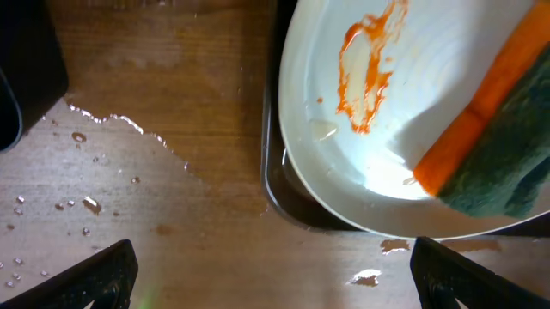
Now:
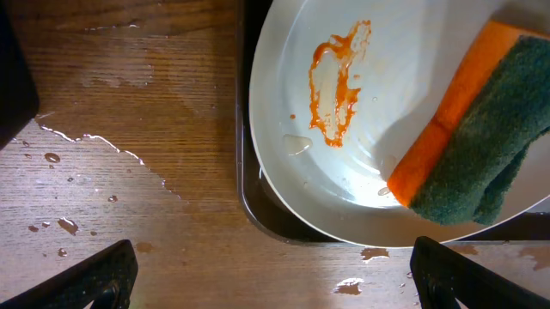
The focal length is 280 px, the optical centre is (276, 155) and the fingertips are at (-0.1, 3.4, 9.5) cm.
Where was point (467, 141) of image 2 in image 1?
[504, 129]
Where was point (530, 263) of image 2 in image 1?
out of view
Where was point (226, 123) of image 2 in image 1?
[250, 107]
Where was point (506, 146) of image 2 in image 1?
[548, 135]
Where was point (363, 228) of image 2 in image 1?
[388, 218]
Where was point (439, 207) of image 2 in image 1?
[469, 198]
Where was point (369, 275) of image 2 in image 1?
[387, 268]
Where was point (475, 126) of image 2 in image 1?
[514, 113]
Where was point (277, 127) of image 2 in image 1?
[304, 110]
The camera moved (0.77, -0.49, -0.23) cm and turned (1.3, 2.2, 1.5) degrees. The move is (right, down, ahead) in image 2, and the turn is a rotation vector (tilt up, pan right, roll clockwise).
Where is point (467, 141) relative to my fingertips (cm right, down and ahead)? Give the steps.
Match in image 1: (504, 129)
Lens distortion: small
With the camera's turn undone = (504, 129) rotated by (-1.3, -2.2, -1.5) degrees = (486, 130)
Disparity in x = 486 − 467 = 19 px
Pixels from centre = 486 − 276 = 210 px
Depth = (focal length × move right − pixels from centre × move ahead) / disparity = (280 × 0.77 − 210 × (-0.23)) / 19 = (215.6 − (-48.3)) / 19 = 263.9 / 19 = 13.9 cm
Right of the camera = (x − centre x) × depth / focal length = (467 − 276) × 13.9 / 280 = 9.5 cm
Down from the camera = (y − centre y) × depth / focal length = (141 − 155) × 13.9 / 280 = -0.7 cm
From the fingertips = (right, down, depth) − fingertips = (9.5, -0.7, 13.9) − (-0.1, 3.4, 9.5) = (9.6, -4.1, 4.4) cm
Between the fingers? no
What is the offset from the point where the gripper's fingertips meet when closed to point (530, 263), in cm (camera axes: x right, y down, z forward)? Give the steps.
Match in image 1: out of view, so can't triangulate
Depth by eye ≈ 23.0 cm
Right of the camera ≈ 21.2 cm
Down from the camera ≈ 9.1 cm
From the fingertips = (right, down, depth) − fingertips = (21.2, 9.1, 23.0) − (-0.1, 3.4, 9.5) = (21.3, 5.7, 13.5) cm
Between the fingers? no
